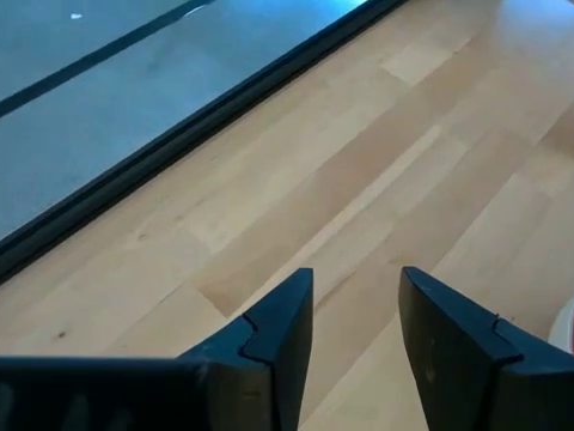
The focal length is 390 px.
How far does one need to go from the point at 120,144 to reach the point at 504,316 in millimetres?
1465

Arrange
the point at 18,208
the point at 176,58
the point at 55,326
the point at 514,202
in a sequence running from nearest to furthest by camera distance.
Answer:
the point at 55,326, the point at 514,202, the point at 18,208, the point at 176,58

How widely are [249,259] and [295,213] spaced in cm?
5.9

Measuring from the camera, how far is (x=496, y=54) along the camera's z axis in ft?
1.481

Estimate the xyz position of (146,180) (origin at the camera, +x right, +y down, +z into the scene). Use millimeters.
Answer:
(-127, -32, 364)

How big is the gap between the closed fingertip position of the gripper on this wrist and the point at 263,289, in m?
0.218

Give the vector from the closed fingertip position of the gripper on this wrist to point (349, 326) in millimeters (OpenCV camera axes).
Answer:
(30, 68, 195)

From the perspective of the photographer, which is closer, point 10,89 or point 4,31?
point 10,89

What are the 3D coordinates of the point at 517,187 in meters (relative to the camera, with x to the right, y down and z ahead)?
(0.227, -0.028, 0.362)

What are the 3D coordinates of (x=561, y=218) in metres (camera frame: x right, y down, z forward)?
(0.262, 0.003, 0.345)

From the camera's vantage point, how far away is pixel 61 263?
13.00 inches

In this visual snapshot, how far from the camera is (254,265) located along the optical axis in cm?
32.8

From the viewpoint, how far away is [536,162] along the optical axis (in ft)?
1.234

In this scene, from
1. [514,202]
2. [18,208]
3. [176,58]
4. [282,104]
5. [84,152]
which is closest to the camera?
[514,202]

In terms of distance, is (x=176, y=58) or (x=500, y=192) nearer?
(x=500, y=192)

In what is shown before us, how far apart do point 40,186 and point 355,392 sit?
1461 millimetres

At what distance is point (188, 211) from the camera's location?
1.156 feet

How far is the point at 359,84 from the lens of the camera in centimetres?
42.6

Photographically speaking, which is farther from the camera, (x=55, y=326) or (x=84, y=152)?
(x=84, y=152)

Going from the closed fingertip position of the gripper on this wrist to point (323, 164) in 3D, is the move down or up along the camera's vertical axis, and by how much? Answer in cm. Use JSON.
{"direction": "up", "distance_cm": 7.0}

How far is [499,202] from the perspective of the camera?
1.161 ft

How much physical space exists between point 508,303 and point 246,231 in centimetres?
23.1

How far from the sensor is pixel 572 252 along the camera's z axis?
12.97 inches

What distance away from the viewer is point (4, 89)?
161.8 centimetres

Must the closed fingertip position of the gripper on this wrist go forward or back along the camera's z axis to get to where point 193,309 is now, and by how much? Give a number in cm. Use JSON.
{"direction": "forward", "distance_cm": 20.3}

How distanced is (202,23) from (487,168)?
175.6 centimetres

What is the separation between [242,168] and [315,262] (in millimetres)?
117
